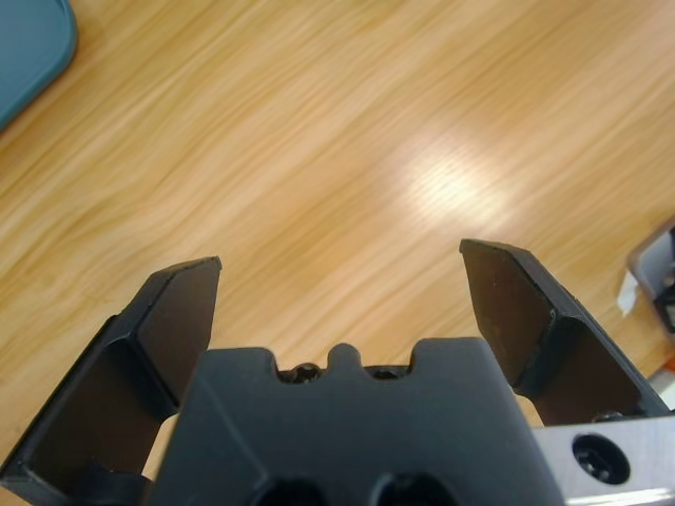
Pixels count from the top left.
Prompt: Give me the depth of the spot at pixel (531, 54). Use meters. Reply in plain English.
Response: The camera is separated from the spot at pixel (531, 54) by 0.220 meters.

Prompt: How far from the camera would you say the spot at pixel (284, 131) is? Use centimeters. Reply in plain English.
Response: The spot at pixel (284, 131) lies at roughly 21.6 centimeters from the camera.

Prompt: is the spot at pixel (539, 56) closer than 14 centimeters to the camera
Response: no

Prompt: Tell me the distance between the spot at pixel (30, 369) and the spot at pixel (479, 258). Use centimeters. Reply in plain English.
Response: The distance separating the spot at pixel (30, 369) and the spot at pixel (479, 258) is roughly 31.9 centimeters.

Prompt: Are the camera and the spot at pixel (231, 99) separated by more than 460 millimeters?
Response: no

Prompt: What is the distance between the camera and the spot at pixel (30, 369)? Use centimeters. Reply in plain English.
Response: The z-distance from the camera to the spot at pixel (30, 369) is 23.0 centimeters.

